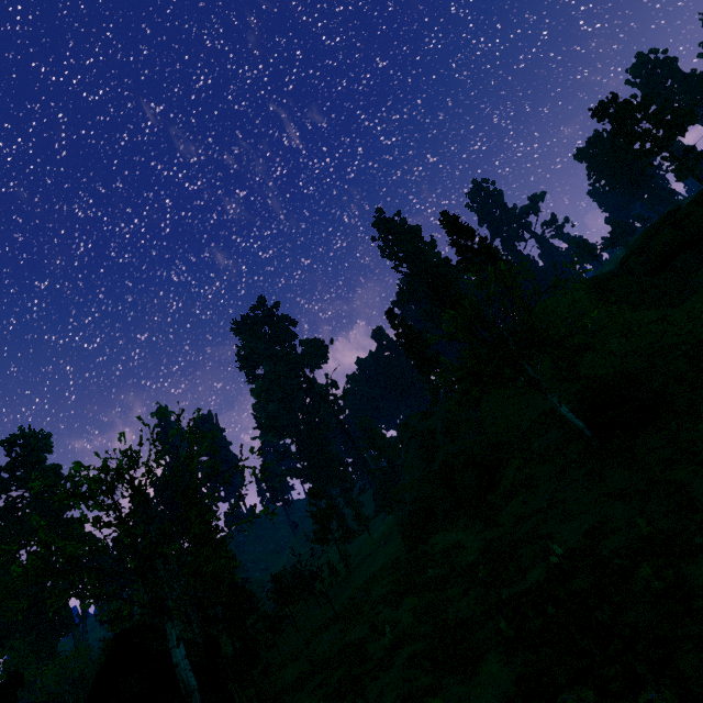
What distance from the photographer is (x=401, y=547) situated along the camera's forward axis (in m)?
35.3

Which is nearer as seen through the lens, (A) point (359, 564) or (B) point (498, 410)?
(B) point (498, 410)

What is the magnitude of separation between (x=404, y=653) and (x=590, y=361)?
24.1 metres

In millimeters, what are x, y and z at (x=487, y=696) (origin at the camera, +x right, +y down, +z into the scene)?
(2893, 7367, 7496)

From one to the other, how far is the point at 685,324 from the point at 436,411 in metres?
29.7

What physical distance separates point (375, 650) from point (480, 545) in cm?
720

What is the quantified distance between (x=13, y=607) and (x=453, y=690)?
8202 centimetres

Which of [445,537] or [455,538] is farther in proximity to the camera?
[445,537]

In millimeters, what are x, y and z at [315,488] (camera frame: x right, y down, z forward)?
(-5005, 19173, 49281)

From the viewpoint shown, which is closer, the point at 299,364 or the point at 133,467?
the point at 133,467

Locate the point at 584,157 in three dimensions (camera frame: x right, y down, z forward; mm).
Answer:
(52876, -43918, 79625)

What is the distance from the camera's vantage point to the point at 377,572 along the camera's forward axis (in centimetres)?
3269

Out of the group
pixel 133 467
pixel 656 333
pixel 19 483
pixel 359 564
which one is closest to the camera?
pixel 133 467

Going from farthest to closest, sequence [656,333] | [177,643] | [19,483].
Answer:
[19,483], [656,333], [177,643]

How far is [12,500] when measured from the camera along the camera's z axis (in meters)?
67.1

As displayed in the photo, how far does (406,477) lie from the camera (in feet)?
141

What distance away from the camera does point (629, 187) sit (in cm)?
7488

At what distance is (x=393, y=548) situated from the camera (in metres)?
37.5

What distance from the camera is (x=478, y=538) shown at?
19.6m

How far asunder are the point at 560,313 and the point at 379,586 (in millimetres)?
27426

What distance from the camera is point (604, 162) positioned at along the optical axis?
7475cm

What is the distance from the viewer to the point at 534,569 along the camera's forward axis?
11.5 m

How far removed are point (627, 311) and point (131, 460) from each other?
1435 inches
